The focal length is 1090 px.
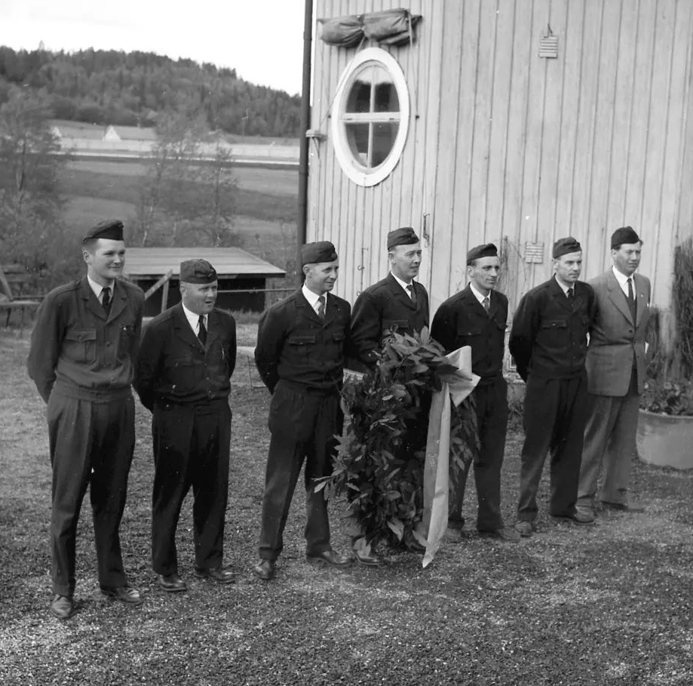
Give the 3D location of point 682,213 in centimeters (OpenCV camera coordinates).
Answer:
(291, -112, 942)

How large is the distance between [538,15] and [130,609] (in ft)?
21.2

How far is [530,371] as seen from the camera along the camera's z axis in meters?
6.81

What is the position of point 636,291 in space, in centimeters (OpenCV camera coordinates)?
(191, -34, 713)

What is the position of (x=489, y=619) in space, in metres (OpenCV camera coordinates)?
(0.69, 1.34, 5.25)

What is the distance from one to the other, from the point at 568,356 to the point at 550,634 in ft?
6.93

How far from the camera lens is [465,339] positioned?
6392 mm

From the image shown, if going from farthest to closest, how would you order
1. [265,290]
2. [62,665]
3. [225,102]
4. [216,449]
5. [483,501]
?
[225,102], [265,290], [483,501], [216,449], [62,665]

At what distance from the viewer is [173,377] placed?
536 cm

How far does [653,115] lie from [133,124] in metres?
19.2

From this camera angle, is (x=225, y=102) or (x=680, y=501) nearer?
(x=680, y=501)

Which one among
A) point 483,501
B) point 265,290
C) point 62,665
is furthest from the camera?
point 265,290

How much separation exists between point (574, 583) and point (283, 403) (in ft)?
5.99

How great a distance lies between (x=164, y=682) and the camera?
446cm

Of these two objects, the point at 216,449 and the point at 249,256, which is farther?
the point at 249,256

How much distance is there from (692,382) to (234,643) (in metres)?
5.45

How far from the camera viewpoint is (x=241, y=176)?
88.5 feet

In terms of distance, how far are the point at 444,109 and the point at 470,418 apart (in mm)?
4240

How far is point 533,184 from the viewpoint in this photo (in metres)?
9.66

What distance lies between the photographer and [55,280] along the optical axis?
1783 cm

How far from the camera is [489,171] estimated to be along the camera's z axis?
9680mm

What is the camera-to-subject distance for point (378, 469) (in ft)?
19.2

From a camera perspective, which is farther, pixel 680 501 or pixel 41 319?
pixel 680 501
